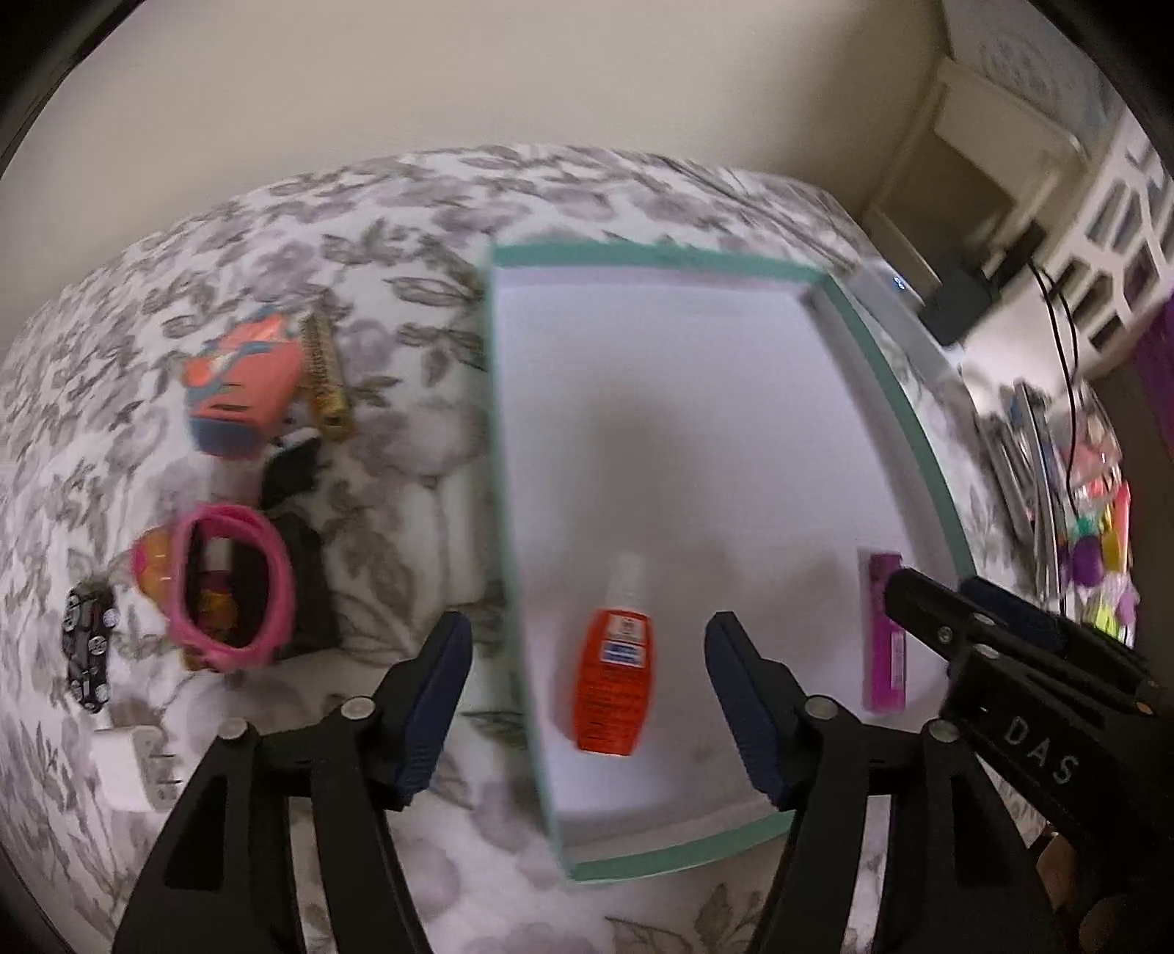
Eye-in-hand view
Input: Which has more distance from the camera: the orange glue bottle or the lighter?
Output: lighter
Input: Depth estimate for the pink round toy at (227, 587), please. I need it in millimeters. Digits only.
Output: 129
Input: What's the orange glue bottle's width in millimeters? Digits only.
Output: 25
Input: Distance of the orange-blue toy at (243, 388) from the lens in millimeters? Digits only.
Output: 138
Input: distance from the orange-blue toy at (243, 388) to the orange glue bottle at (613, 674) in millimeters? Digits only.
Output: 180
